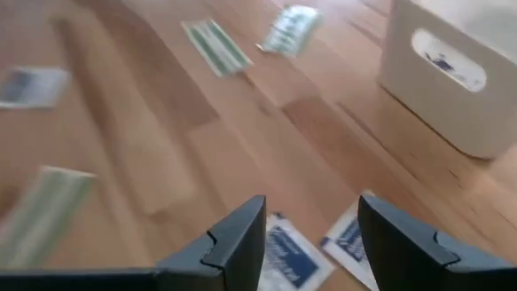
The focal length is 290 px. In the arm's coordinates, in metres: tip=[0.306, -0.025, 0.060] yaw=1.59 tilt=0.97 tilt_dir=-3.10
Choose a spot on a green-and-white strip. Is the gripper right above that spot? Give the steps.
Green-and-white strip: pixel (217, 48)
Where the gripper would land: (311, 261)
Gap right in the picture ≈ -0.086 m
Gap up in the picture ≈ 0.205 m
Picture right, in the arm's axes = (cos(yaw), sin(yaw)) = (cos(1.59), sin(1.59)) = (-0.019, 1.000)
Picture up, in the arm's axes = (-sin(yaw), cos(yaw)) = (-1.000, -0.019)
Move = gap right × picture right + gap up × picture up = -0.086 × (-0.019, 1.000) + 0.205 × (-1.000, -0.019) = (-0.203, -0.090) m
New position = tip + move = (0.306, -0.025) + (-0.203, -0.090) = (0.103, -0.115) m
Length of the move = √((-0.203)² + (-0.090)²) = 0.222 m
Lined up (within 0.02 m)? 0.222 ≥ 0.02, so no
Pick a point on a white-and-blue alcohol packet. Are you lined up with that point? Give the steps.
White-and-blue alcohol packet: pixel (298, 268)
Where the gripper would land: (311, 261)
Gap right in the picture ≈ -0.008 m
Gap up in the picture ≈ -0.004 m
Picture right, in the arm's axes = (cos(yaw), sin(yaw)) = (cos(1.59), sin(1.59)) = (-0.019, 1.000)
Picture up, in the arm's axes = (-sin(yaw), cos(yaw)) = (-1.000, -0.019)
Move = gap right × picture right + gap up × picture up = -0.008 × (-0.019, 1.000) + (-0.004) × (-1.000, -0.019) = (0.004, -0.008) m
New position = tip + move = (0.306, -0.025) + (0.004, -0.008) = (0.310, -0.033) m
Length of the move = √(0.004² + (-0.008)²) = 0.009 m
Lined up (within 0.02 m)? 0.009 < 0.02, so yes
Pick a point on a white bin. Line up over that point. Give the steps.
White bin: pixel (442, 72)
Where the gripper would land: (311, 261)
Gap right in the picture ≈ 0.092 m
Gap up in the picture ≈ 0.113 m
Picture right, in the arm's axes = (cos(yaw), sin(yaw)) = (cos(1.59), sin(1.59)) = (-0.019, 1.000)
Picture up, in the arm's axes = (-sin(yaw), cos(yaw)) = (-1.000, -0.019)
Move = gap right × picture right + gap up × picture up = 0.092 × (-0.019, 1.000) + 0.113 × (-1.000, -0.019) = (-0.115, 0.090) m
New position = tip + move = (0.306, -0.025) + (-0.115, 0.090) = (0.191, 0.065) m
Length of the move = √((-0.115)² + 0.090²) = 0.146 m
Lined up before moving (within 0.02 m)? 0.146 ≥ 0.02, so no
